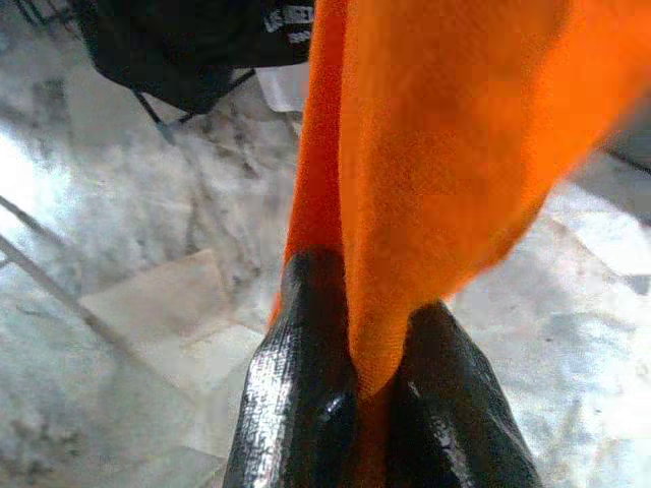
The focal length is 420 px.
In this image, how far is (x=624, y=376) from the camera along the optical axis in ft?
2.442

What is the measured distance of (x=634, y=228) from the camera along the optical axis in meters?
0.880

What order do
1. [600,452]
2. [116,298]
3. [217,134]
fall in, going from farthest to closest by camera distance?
1. [217,134]
2. [116,298]
3. [600,452]

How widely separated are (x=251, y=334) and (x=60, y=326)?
398 mm

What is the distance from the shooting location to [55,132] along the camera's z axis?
1083 millimetres

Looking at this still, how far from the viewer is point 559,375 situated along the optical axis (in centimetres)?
74.9

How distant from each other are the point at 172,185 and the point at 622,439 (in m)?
1.032

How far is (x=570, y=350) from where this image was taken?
30.30 inches

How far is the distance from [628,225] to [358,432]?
105.4cm

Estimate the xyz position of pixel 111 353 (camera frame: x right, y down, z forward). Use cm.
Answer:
(-42.8, 21.5, 81.1)

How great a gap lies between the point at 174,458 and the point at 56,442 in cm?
22.7

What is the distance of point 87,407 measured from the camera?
77.5 centimetres

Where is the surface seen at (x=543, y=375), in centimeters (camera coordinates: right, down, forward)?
(39.8, 24.0, 75.0)

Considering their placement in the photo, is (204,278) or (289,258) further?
(204,278)

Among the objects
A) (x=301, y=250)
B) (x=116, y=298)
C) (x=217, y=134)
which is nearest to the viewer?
(x=301, y=250)

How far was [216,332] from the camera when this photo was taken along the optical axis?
0.813m

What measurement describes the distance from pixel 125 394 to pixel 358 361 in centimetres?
86.3

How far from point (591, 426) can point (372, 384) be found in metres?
0.844

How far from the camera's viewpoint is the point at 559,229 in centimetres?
88.6

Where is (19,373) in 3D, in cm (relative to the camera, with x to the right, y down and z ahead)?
(-60.4, 25.3, 80.4)

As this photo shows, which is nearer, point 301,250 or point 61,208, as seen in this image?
point 301,250

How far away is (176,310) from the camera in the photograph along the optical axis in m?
0.837
